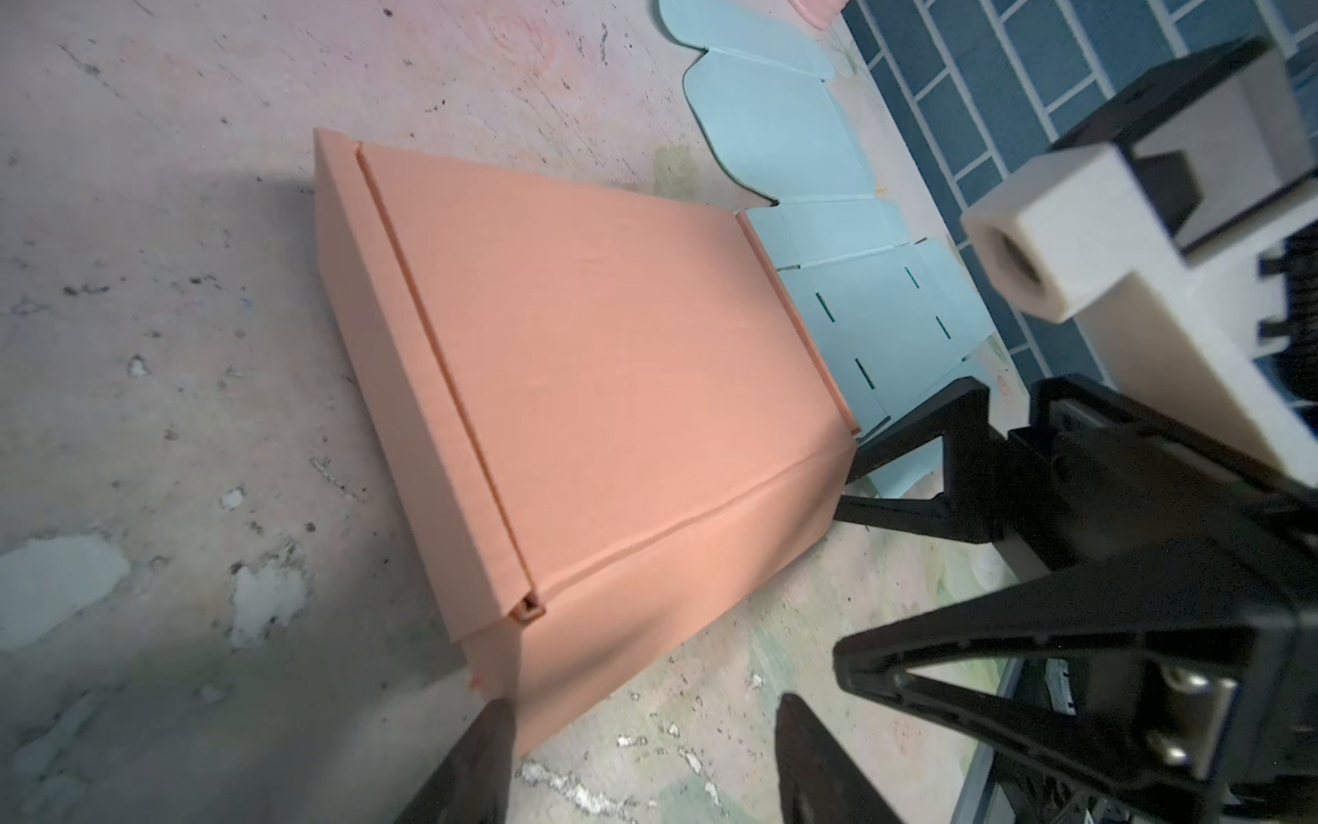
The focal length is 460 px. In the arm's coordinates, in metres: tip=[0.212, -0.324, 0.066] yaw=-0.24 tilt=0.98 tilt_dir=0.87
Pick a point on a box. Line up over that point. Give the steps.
Box: at (615, 424)
Spot straight below the gripper: (570, 704)
Gap right in the image ≈ -0.004 m
Gap up in the image ≈ 0.062 m
Image right, in the arm's axes = (cos(yaw), sin(yaw)) = (cos(-0.24), sin(-0.24)) = (0.971, -0.238)
Image up, in the arm's axes = (-sin(yaw), cos(yaw)) = (0.238, 0.971)
Move = gap right × image right + gap up × image up = -0.004 × (0.971, -0.238) + 0.062 × (0.238, 0.971) = (0.011, 0.061) m
Target = tip + move = (0.212, -0.324) + (0.011, 0.061) = (0.223, -0.263) m
Length of the move = √(0.011² + 0.061²) = 0.062 m
Lined up before moving (within 0.02 m)? 0.062 ≥ 0.02, so no
